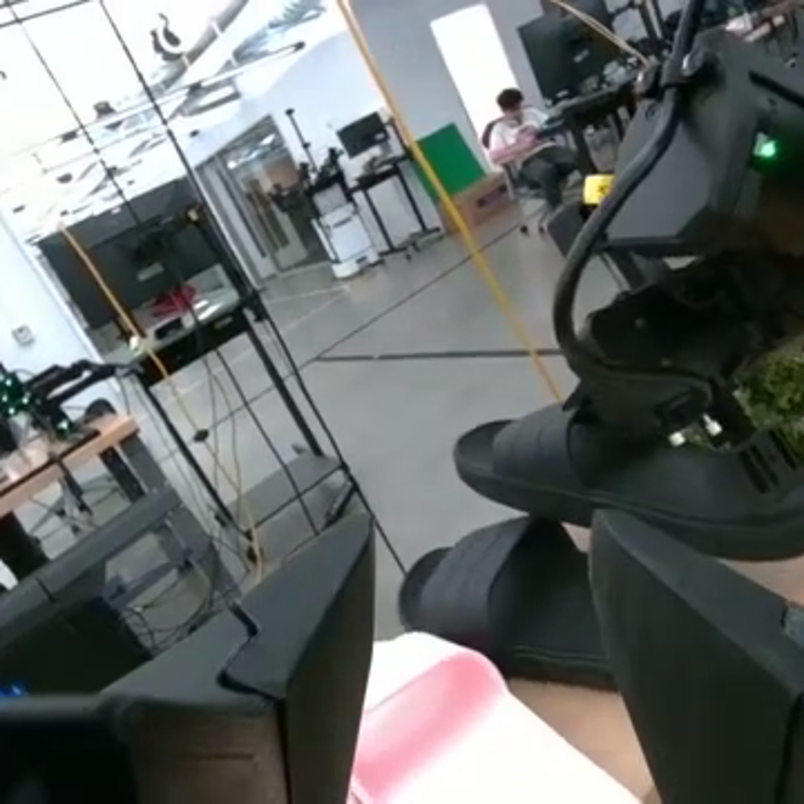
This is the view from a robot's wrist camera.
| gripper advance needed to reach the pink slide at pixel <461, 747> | 19 centimetres |
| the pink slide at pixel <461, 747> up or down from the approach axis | down |
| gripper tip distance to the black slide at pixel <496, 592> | 33 centimetres |
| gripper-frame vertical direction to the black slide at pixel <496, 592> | down |
